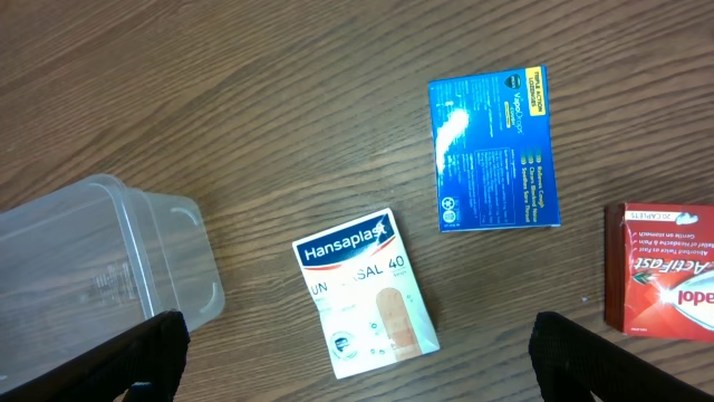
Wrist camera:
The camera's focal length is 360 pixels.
- Does a rightward nudge carry the red box located at x=658, y=233 away from the centre or toward the centre of the image?
- away from the centre
- Want the red box located at x=658, y=233 closer to the image centre? Push it from which side, right or left?
- right
